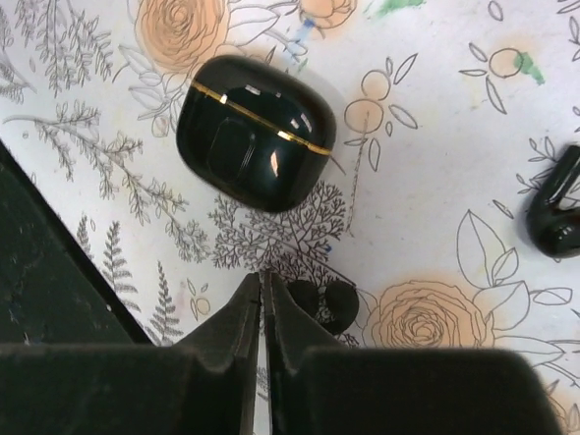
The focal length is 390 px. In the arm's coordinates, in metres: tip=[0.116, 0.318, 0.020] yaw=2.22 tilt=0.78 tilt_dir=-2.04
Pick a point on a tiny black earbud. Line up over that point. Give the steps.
Tiny black earbud: at (552, 225)
Where the gripper would land: (268, 277)
Offset right in the image ≈ 0.090 m
Offset up in the image ≈ 0.029 m
Image right, in the arm's axes = (cos(yaw), sin(yaw)) = (cos(2.22), sin(2.22)) = (-0.605, 0.797)
Image up, in the arm's axes = (-sin(yaw), cos(yaw)) = (-0.797, -0.605)
Move = offset right × image right + offset up × image up = 0.090 × (-0.605, 0.797) + 0.029 × (-0.797, -0.605) = (-0.078, 0.054) m
Target = tip + move = (0.116, 0.318) + (-0.078, 0.054) = (0.038, 0.372) m
Length of the move = √((-0.078)² + 0.054²) = 0.095 m
Already lined up (within 0.02 m)? 0.095 ≥ 0.02, so no
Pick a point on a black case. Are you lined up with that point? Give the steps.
Black case: at (256, 134)
Where the gripper would land: (268, 277)
Offset right in the image ≈ 0.007 m, ignoring height (the point only appears left of the landing spot because of the viewpoint)
Offset up in the image ≈ 0.054 m
Image right, in the arm's axes = (cos(yaw), sin(yaw)) = (cos(2.22), sin(2.22)) = (-0.605, 0.797)
Image up, in the arm's axes = (-sin(yaw), cos(yaw)) = (-0.797, -0.605)
Move = offset right × image right + offset up × image up = 0.007 × (-0.605, 0.797) + 0.054 × (-0.797, -0.605) = (-0.047, -0.027) m
Target = tip + move = (0.116, 0.318) + (-0.047, -0.027) = (0.069, 0.291) m
Length of the move = √((-0.047)² + (-0.027)²) = 0.054 m
Lined up (within 0.02 m)? 0.054 ≥ 0.02, so no
